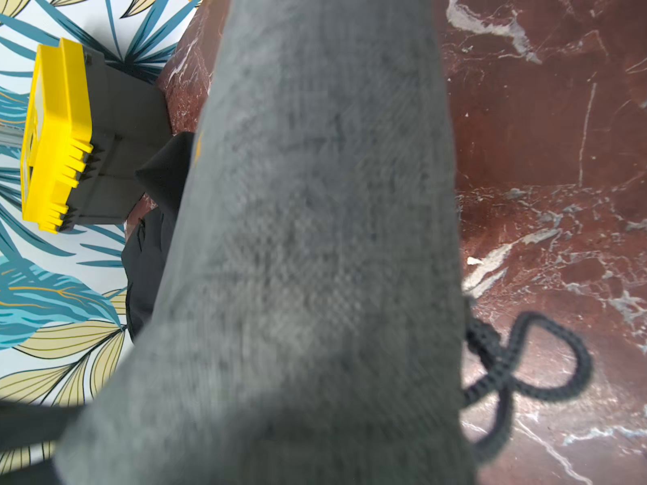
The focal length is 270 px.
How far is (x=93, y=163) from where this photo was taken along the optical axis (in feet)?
1.490

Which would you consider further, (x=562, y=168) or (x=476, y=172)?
(x=476, y=172)

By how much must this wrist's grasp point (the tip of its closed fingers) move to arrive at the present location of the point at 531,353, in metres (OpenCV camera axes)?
(0.148, 0.025, 0.100)

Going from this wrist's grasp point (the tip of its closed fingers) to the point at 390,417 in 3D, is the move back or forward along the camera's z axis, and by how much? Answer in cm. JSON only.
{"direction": "back", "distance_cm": 3.6}

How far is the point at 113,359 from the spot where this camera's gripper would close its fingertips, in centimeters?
81.0

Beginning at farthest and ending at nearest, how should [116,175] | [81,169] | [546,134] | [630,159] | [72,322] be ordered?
[72,322] > [116,175] > [81,169] > [546,134] > [630,159]

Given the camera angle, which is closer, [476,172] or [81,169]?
[476,172]

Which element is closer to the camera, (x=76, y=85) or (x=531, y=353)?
(x=531, y=353)

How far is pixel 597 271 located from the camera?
175 mm

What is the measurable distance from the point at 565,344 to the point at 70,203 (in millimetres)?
763

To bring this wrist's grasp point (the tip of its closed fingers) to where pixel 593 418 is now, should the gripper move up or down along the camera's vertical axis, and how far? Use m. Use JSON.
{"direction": "down", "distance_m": 0.056}

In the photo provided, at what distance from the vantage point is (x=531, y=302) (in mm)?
196

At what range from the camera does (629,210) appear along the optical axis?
0.166 metres

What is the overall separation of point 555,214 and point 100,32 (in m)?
0.735

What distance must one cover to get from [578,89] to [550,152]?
3.8 cm

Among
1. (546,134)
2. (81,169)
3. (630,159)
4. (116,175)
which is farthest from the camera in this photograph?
(116,175)

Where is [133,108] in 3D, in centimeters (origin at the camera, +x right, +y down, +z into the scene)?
(-33.9, -22.2, 47.8)

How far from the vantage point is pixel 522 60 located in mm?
196

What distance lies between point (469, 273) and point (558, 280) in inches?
2.11

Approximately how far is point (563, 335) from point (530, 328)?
0.018m

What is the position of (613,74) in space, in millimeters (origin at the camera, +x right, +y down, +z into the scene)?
(180, -97, 169)

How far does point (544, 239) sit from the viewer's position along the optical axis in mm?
191

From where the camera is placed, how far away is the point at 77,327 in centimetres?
64.1

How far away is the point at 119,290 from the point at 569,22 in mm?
928

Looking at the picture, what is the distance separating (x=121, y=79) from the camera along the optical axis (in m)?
0.479

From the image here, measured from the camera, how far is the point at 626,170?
0.167 meters

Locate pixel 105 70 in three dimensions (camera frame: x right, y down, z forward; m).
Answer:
(-0.372, -0.273, 0.456)
